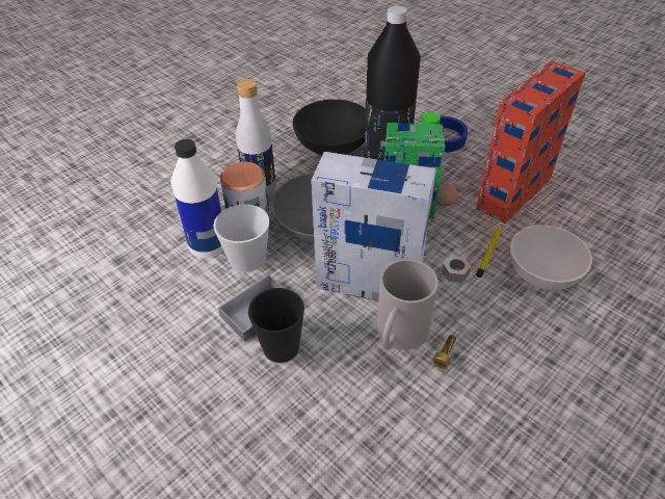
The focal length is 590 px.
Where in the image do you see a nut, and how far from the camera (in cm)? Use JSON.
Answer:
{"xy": [456, 273], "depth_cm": 93.3}

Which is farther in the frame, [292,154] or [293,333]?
[292,154]

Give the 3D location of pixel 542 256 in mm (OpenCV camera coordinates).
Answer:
(345, 11, 976)

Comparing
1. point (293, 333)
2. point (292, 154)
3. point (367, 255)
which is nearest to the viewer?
point (293, 333)

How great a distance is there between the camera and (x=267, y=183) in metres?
1.052

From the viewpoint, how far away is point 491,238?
39.50 inches

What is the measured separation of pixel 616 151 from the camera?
1.176 m

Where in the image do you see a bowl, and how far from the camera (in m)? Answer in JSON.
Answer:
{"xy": [330, 126], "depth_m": 1.231}

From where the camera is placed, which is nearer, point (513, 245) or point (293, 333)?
point (293, 333)

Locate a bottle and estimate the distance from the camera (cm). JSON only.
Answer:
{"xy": [255, 134], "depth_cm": 97.5}

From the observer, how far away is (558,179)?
111.9 centimetres

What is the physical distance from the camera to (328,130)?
1.229m

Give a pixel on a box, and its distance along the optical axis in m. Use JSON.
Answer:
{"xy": [367, 219], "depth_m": 0.803}

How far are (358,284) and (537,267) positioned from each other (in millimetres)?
298

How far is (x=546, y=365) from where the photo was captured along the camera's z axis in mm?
840

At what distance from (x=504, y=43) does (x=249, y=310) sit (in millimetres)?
1060

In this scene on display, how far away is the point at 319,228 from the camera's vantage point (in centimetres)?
84.0

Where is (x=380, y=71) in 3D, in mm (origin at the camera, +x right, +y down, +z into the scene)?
(79, -290, 963)

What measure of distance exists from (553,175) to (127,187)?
31.96 inches

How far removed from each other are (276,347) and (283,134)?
566mm

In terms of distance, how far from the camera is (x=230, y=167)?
981mm
